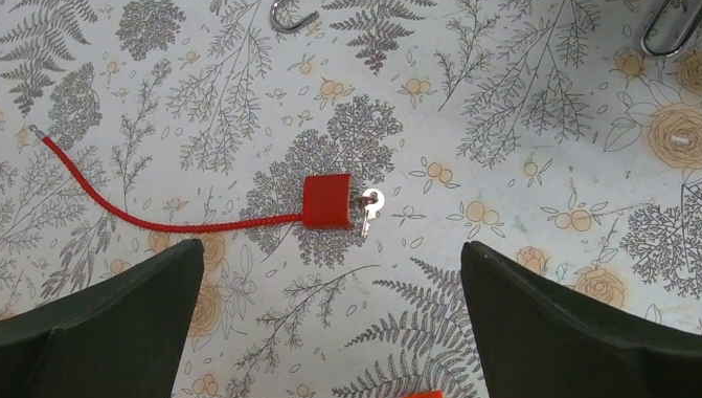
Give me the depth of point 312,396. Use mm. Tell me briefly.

282 millimeters from the camera.

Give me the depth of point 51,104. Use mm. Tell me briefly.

366 millimeters from the camera.

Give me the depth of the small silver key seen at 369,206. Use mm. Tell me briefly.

296 millimeters from the camera.

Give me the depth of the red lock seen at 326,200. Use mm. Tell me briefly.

283 millimeters from the camera.

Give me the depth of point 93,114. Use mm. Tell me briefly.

355 millimeters from the camera.

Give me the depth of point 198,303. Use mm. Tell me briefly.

307 millimeters from the camera.

